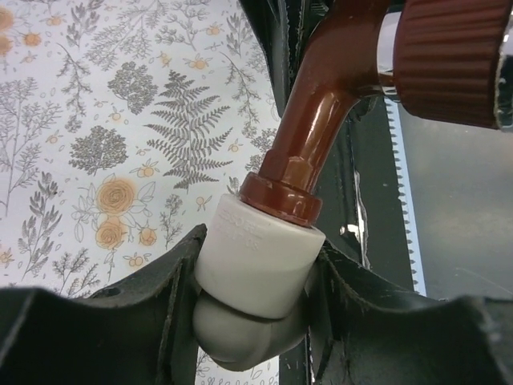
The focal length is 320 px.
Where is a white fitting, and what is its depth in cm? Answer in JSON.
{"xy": [257, 257], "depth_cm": 9.5}
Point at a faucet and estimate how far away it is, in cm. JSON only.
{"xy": [435, 56], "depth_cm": 7.9}
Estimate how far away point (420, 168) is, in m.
0.376
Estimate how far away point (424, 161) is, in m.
0.379
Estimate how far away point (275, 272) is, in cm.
9.6
